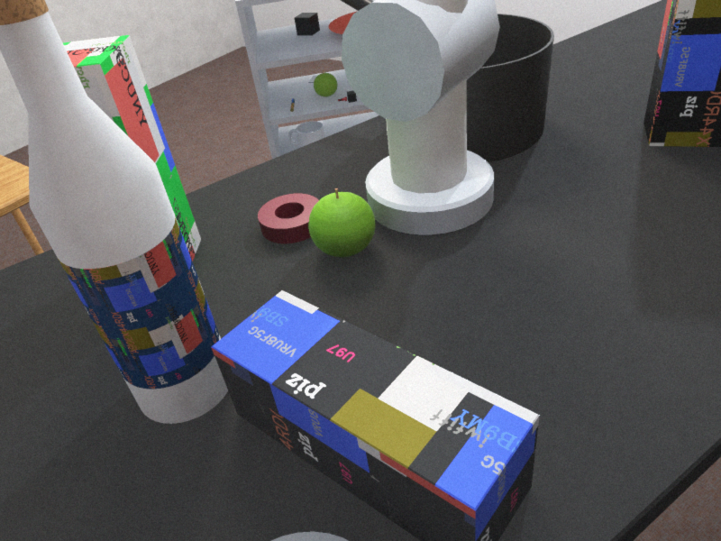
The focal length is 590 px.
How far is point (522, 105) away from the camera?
2.177ft

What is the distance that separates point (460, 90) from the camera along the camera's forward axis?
54.1 centimetres

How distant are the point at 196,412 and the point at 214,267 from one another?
18.9 centimetres

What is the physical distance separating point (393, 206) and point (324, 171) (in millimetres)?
170

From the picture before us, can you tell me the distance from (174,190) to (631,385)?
0.436 metres

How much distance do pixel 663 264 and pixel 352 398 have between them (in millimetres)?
331

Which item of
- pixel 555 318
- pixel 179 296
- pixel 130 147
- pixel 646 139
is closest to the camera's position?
pixel 130 147

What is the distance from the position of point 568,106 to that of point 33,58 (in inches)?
26.32

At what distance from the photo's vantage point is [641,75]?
83.7cm

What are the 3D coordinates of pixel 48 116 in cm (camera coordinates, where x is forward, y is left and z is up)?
(31.5, 16.7, 8.2)

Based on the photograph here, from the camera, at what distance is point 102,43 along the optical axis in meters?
0.491

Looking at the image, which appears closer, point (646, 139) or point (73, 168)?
point (73, 168)

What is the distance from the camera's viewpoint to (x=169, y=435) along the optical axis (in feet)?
1.428

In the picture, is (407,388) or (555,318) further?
(555,318)

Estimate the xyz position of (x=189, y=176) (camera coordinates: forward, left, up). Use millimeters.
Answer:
(2571, 747, 412)

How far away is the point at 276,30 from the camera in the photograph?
1.816 m

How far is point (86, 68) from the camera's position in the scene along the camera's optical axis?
17.76 inches

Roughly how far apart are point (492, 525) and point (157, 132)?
435mm

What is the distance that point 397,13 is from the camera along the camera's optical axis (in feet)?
1.548

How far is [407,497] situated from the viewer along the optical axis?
12.92 inches

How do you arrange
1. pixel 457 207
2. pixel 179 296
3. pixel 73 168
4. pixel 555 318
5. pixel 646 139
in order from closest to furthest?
pixel 73 168 < pixel 179 296 < pixel 555 318 < pixel 457 207 < pixel 646 139

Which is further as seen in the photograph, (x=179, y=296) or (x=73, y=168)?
(x=179, y=296)

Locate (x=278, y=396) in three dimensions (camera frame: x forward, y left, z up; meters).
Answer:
(0.368, 0.051, -0.079)
